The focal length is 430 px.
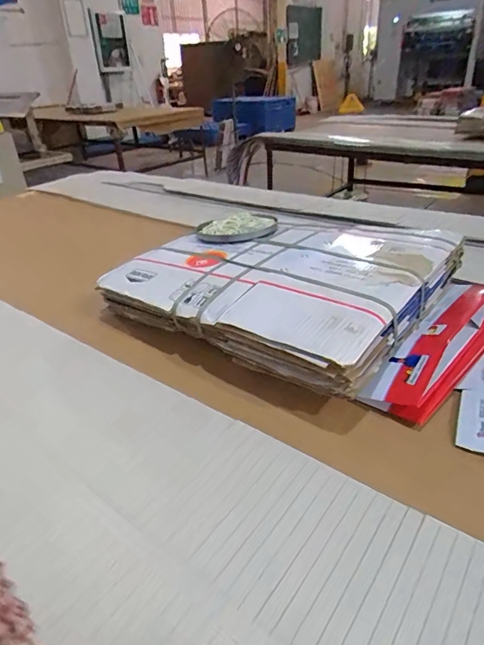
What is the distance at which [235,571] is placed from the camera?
383 mm

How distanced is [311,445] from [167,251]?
0.476 m

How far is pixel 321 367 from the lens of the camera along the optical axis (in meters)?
0.508

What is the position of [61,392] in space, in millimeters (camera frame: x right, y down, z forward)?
(-266, 104, 641)

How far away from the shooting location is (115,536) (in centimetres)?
41.2

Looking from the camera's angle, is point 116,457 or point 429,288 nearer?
point 116,457

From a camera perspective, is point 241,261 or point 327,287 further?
point 241,261

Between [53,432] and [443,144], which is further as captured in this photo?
[443,144]

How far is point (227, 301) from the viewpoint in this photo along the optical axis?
2.135 feet

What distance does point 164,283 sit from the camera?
2.434 feet

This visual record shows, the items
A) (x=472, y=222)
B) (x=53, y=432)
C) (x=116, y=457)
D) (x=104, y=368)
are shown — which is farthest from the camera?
(x=472, y=222)

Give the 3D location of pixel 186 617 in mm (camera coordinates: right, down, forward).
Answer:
(-45, 237, 349)

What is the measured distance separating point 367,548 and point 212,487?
0.165 metres

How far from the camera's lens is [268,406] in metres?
0.596

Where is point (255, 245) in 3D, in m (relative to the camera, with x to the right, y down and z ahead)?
(0.025, -0.145, 0.820)

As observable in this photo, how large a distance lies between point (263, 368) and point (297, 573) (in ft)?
0.906

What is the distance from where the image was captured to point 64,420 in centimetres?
57.6

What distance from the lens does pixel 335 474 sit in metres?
0.475

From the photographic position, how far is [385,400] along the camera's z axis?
55.1 centimetres

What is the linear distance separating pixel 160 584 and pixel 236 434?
0.197m

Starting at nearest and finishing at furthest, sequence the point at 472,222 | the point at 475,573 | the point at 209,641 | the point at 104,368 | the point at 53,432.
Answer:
the point at 209,641
the point at 475,573
the point at 53,432
the point at 104,368
the point at 472,222

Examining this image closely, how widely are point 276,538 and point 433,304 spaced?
1.487 ft

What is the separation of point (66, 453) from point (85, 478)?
0.059 metres
